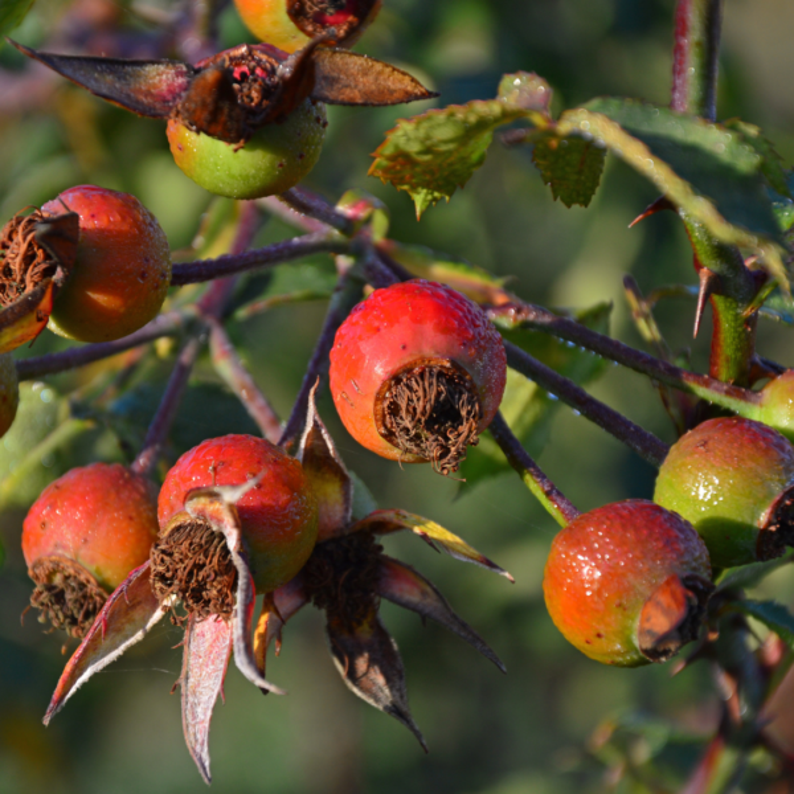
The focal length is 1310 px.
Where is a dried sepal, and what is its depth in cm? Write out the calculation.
Location: (203, 683)
Edges: (204, 781), (209, 618)
Size in the image = sqrt((209 - 204)^2 + (781 - 618)^2) = 163 px
Real size: about 1.4 cm
Depth = focal length * real size / size in the image = 1310 * 1.4 / 163 = 11.3 cm
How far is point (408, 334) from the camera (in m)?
0.107
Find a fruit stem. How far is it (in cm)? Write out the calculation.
Location: (627, 356)
Edges: (490, 308), (757, 409)
Size in the image = sqrt((757 - 490)^2 + (409 - 308)^2) = 285 px
Real size: about 2.6 cm
Depth = focal length * real size / size in the image = 1310 * 2.6 / 285 = 12.0 cm
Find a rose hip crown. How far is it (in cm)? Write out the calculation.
Location: (417, 373)
Edges: (405, 282), (437, 470)
Size in the image = sqrt((437 - 405)^2 + (470 - 282)^2) = 191 px
Real size: about 1.6 cm
Depth = focal length * real size / size in the image = 1310 * 1.6 / 191 = 11.0 cm
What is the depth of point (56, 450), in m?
0.154
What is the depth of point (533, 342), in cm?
14.9
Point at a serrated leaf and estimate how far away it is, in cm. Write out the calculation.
Location: (690, 170)
Edges: (589, 103), (782, 241)
Size in the image = sqrt((782 - 589)^2 + (241 - 103)^2) = 237 px
Real size: about 1.9 cm
Depth = focal length * real size / size in the image = 1310 * 1.9 / 237 = 10.5 cm
